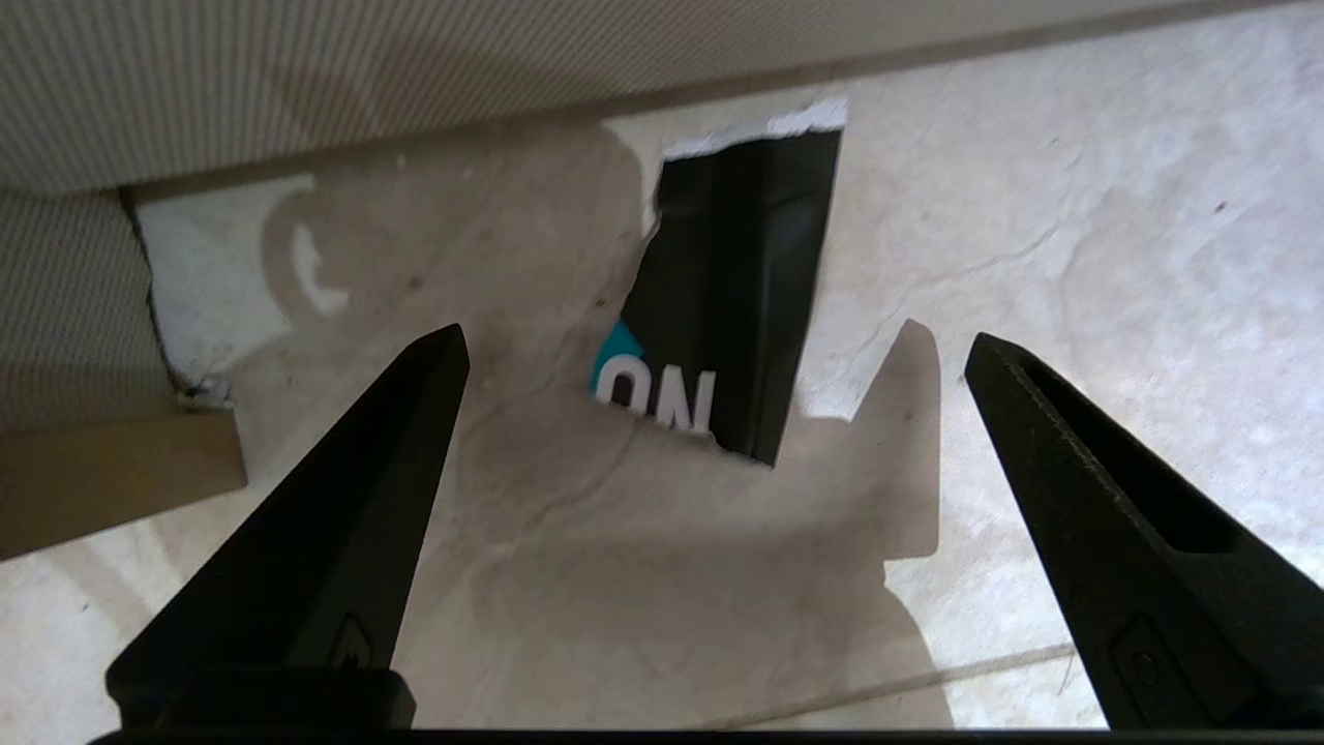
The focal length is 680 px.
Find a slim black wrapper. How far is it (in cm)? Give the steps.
Position in the image: (723, 300)
Opposite edges: (692, 417), (757, 139)
Apparent size = sqrt((757 - 692)^2 + (417 - 139)^2) = 285 px
True size ≈ 5.3 cm
Depth = focal length * true size / apparent size = 680 * 5.3 / 285 = 12.6 cm
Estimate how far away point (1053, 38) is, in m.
0.133
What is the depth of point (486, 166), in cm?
12.5
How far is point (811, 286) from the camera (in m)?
0.127
